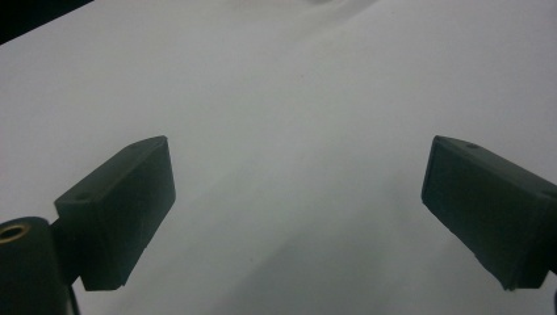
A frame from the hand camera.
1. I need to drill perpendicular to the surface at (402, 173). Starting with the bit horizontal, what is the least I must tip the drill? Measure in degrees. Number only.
90
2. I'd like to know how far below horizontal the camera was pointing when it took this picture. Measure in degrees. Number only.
51
